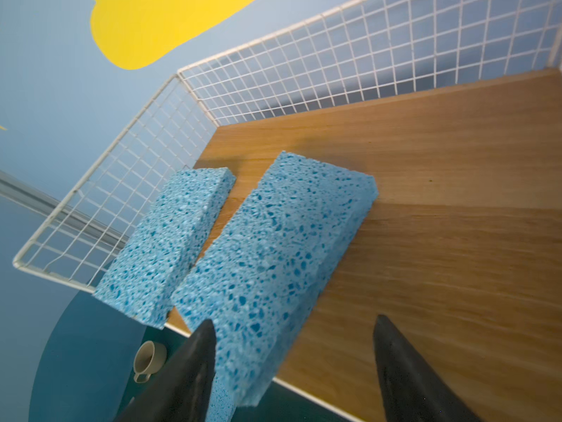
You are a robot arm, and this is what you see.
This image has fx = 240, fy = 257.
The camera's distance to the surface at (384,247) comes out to 130 mm.
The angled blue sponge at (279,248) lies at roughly 134 mm from the camera.
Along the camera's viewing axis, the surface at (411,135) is 156 mm out.
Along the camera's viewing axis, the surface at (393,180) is 146 mm out.
